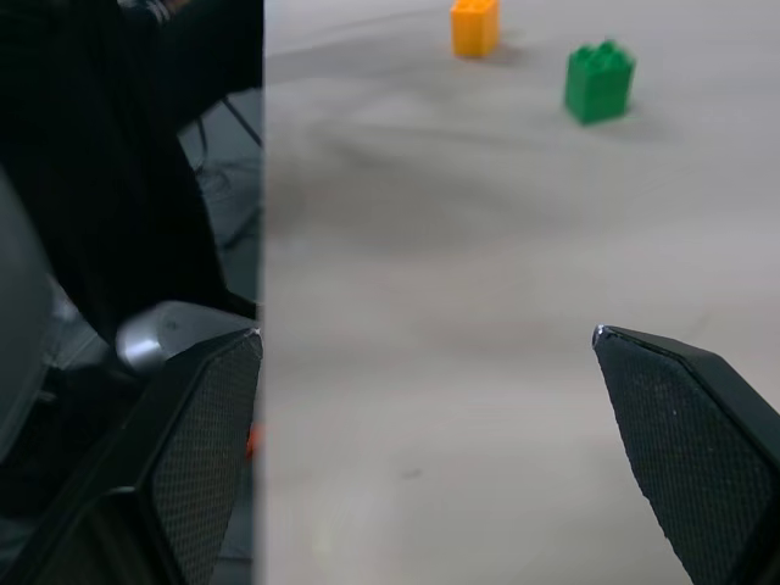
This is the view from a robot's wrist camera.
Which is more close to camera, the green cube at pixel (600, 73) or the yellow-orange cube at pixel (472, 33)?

Comparing the green cube at pixel (600, 73) and the yellow-orange cube at pixel (472, 33), the smaller distance from the camera belongs to the green cube.

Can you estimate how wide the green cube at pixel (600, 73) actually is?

The width across the green cube at pixel (600, 73) works out to 3.7 cm.

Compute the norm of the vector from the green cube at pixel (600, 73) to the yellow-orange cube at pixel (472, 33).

The distance of the green cube at pixel (600, 73) from the yellow-orange cube at pixel (472, 33) is about 13.7 cm.

